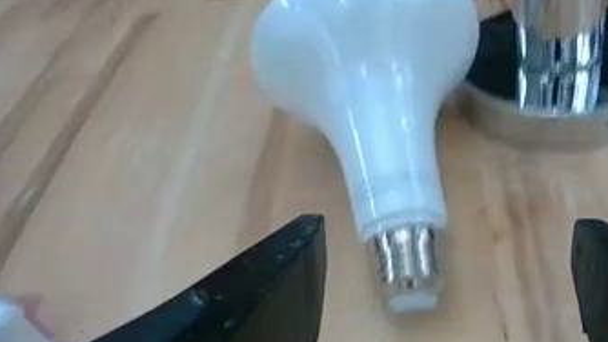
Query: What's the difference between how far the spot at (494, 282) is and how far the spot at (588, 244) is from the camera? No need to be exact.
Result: roughly 11 cm
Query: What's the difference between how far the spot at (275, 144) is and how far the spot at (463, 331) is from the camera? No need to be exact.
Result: roughly 10 cm
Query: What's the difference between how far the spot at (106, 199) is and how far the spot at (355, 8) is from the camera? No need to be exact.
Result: roughly 7 cm
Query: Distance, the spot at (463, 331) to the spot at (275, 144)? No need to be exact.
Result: roughly 14 cm
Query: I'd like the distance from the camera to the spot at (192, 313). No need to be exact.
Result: roughly 7 cm
